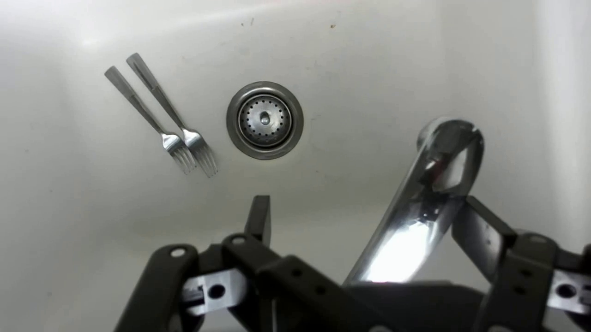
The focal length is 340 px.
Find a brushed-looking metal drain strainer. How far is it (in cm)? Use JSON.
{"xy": [263, 116], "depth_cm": 50.1}
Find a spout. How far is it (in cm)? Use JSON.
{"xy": [427, 201], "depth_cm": 14.9}
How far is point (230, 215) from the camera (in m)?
0.513
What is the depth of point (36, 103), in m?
0.420
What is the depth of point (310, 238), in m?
0.507
